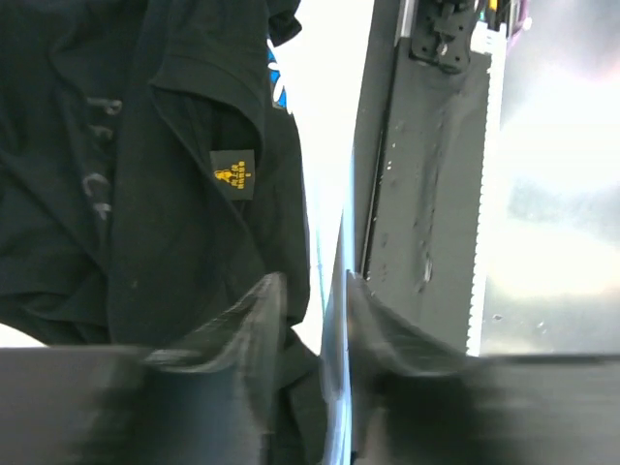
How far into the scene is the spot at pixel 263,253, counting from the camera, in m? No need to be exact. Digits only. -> 0.33
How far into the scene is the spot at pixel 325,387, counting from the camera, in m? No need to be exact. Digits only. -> 0.36
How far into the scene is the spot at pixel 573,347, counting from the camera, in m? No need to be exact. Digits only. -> 0.40
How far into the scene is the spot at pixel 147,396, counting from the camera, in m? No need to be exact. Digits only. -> 0.04
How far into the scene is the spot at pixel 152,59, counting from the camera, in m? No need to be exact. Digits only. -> 0.32
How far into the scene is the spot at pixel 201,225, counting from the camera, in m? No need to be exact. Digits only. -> 0.29
